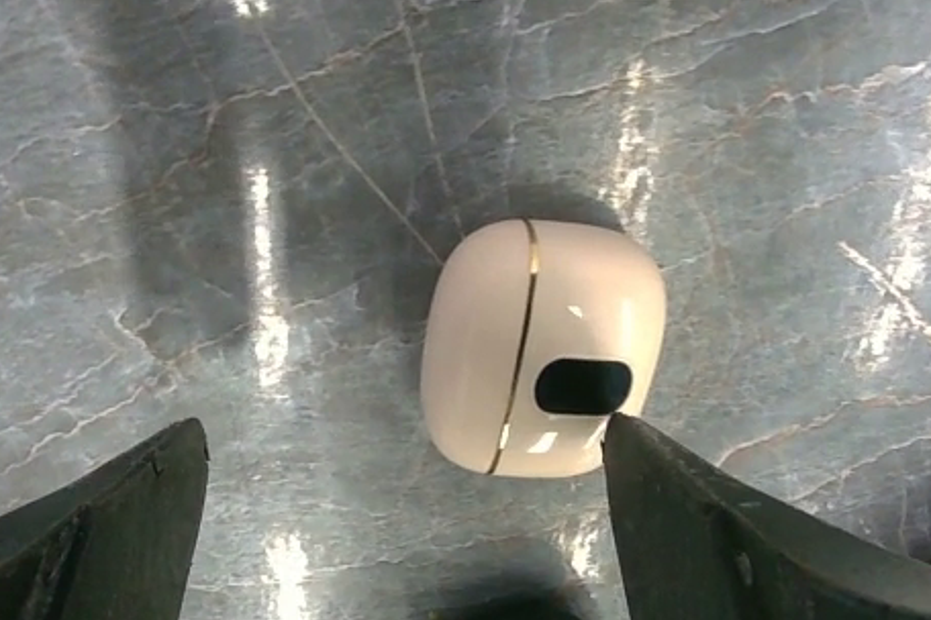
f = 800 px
**Question:** How much distance separates the camera from the cream charging case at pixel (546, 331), in centimeters?
**Answer:** 14.4 centimeters

**Question:** Align with the cream charging case: left or right?
**Answer:** right

